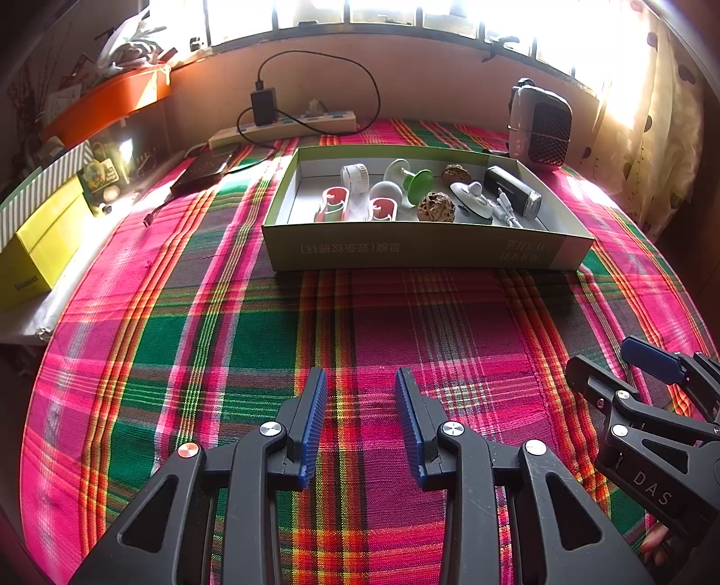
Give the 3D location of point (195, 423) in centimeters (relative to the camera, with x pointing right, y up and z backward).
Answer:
(-8.2, -5.8, -11.1)

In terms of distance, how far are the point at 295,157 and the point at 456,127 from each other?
0.421 metres

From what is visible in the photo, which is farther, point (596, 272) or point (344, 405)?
point (596, 272)

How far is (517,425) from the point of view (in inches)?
4.33

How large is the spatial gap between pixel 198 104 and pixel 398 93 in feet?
1.362

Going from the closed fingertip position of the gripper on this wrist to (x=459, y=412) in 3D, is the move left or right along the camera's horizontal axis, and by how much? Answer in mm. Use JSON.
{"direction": "right", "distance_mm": 47}

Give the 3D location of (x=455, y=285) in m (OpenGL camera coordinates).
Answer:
(0.060, 0.013, -0.168)

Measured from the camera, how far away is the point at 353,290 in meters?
0.165

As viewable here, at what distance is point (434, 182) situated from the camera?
0.259m

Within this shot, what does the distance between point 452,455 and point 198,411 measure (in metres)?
0.119

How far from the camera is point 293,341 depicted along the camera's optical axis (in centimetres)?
14.4

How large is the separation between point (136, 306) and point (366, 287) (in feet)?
0.566

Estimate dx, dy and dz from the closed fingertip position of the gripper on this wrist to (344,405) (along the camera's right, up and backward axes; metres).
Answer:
(-0.007, -0.011, 0.009)

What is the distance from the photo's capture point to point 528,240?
0.157 m

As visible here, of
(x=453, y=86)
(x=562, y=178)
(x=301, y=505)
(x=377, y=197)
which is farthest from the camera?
(x=453, y=86)

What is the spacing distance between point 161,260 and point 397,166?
0.719 feet

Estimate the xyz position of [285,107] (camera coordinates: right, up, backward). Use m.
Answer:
(-0.149, 0.396, -0.438)

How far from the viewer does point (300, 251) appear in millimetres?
161

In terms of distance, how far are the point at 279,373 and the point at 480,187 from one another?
8.22 inches

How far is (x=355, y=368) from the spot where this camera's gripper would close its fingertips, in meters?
0.005

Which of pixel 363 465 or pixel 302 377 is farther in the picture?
pixel 302 377

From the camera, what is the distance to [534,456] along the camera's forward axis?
0.192ft

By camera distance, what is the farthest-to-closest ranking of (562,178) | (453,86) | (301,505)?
(453,86)
(562,178)
(301,505)

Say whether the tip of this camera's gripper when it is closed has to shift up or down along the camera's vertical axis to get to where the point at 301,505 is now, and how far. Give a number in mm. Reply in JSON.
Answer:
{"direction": "down", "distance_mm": 48}

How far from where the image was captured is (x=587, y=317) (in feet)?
0.494

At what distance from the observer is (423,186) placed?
0.214m
